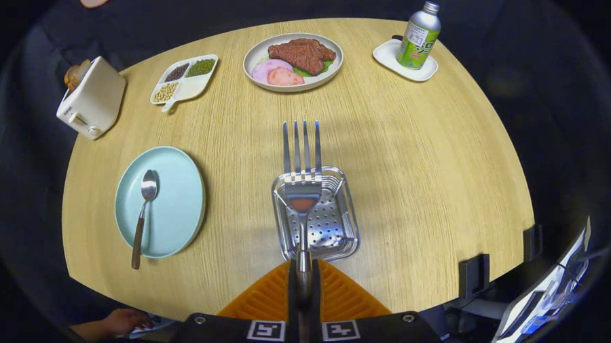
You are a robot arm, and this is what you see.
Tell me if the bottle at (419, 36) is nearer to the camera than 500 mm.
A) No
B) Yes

B)

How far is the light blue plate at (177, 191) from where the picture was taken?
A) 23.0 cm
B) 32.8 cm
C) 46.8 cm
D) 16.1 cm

B)

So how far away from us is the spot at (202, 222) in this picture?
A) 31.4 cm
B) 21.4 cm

A)

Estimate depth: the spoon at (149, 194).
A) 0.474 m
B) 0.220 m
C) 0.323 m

C)

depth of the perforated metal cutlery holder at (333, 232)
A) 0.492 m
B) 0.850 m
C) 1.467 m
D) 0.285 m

D)

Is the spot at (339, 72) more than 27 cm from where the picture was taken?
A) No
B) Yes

B)

